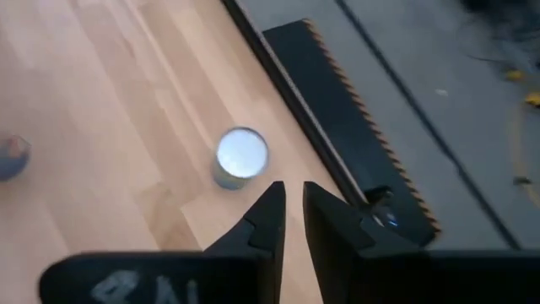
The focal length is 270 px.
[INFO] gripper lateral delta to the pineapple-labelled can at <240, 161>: left 4.8 centimetres
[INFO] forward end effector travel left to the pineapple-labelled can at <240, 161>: 22.6 centimetres
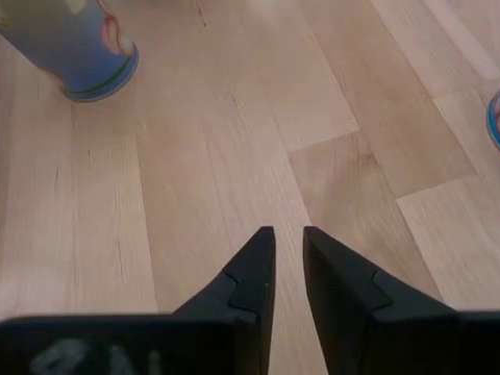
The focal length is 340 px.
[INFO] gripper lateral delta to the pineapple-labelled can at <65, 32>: left 13.1 centimetres
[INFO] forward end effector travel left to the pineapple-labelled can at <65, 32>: 12.7 centimetres
